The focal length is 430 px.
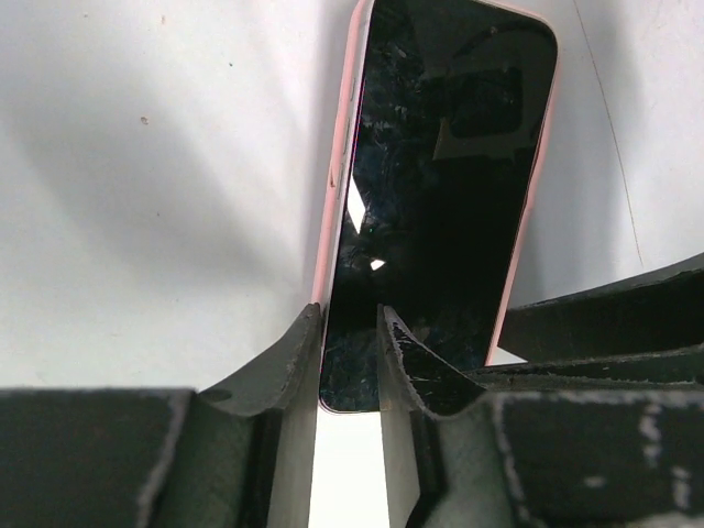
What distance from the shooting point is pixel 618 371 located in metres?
0.102

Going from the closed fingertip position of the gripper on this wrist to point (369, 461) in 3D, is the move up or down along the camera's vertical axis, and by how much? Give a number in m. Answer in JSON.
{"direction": "down", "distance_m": 0.069}

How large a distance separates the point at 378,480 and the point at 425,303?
0.288ft

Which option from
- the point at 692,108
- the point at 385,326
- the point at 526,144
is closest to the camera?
the point at 385,326

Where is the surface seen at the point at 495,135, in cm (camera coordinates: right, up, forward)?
(4.9, 4.2, 14.4)

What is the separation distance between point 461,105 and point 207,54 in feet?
0.267

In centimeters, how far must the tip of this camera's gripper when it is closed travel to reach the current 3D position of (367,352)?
1.8

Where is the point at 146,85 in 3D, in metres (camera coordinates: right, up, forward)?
(-0.062, 0.053, 0.129)

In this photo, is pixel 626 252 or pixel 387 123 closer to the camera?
pixel 387 123

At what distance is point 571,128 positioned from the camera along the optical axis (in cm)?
16.2

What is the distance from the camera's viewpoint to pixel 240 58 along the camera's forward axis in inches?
5.22

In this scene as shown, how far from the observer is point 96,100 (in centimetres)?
12.7

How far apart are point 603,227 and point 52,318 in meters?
0.211

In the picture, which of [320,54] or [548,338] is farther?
[548,338]

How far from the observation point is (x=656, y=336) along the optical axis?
0.138 meters

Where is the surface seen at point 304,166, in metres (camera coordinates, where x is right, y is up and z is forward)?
(-0.016, 0.032, 0.145)

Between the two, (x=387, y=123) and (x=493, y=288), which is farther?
(x=493, y=288)

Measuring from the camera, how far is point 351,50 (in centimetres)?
13.7

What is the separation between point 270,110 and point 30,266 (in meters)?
0.091

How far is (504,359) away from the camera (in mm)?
180

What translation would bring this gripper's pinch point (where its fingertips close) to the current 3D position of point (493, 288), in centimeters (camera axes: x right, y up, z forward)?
(5.5, 0.7, 1.0)

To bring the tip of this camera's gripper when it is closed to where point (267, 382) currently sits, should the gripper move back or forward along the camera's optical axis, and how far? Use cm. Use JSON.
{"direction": "back", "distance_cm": 6.6}

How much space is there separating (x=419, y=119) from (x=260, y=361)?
0.090 m

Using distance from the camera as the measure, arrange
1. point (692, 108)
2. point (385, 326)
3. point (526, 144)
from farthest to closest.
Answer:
point (692, 108), point (526, 144), point (385, 326)

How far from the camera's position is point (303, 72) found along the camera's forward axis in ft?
0.451

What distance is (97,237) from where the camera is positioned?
5.37 inches

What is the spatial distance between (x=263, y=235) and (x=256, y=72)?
0.053m
